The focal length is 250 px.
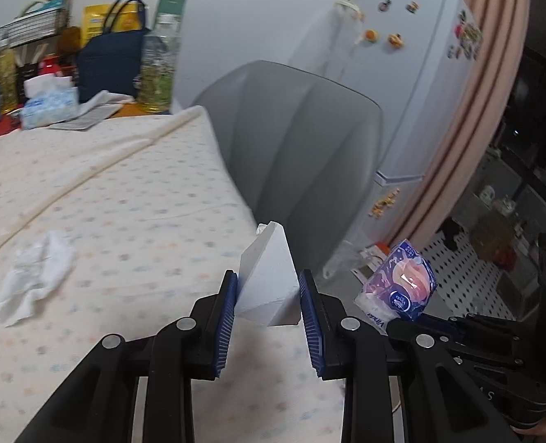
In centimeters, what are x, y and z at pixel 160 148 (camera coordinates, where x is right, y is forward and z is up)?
(-18.3, 37.1, 12.0)

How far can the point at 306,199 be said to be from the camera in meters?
0.535

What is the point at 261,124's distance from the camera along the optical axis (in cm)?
56.8

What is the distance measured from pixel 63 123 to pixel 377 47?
3.535 feet

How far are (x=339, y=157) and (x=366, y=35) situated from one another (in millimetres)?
751

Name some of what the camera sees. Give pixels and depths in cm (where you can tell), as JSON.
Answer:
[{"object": "white folded carton", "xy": [266, 279], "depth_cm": 12.5}, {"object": "navy bag", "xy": [111, 62], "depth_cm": 40.8}, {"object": "pink curtain", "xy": [484, 107]}, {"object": "white fridge", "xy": [410, 87], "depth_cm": 72.6}, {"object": "grey chair", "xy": [300, 144], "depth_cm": 53.9}, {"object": "crumpled white tissue", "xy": [35, 273]}]

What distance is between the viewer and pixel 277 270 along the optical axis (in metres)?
0.126

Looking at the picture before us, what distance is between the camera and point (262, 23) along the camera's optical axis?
0.784 meters

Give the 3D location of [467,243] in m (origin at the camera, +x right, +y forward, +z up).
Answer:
(1.990, 2.003, -0.240)

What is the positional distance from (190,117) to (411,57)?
0.812m

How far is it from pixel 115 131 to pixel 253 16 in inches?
30.55

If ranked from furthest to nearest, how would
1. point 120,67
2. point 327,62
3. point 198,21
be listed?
point 327,62 > point 198,21 > point 120,67

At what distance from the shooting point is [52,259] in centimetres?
16.8

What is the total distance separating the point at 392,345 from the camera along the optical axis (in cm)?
7.2

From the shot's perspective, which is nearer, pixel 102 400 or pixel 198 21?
pixel 102 400

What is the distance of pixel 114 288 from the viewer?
18.3cm

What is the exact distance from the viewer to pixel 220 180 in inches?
13.90

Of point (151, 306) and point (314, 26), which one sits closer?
point (151, 306)
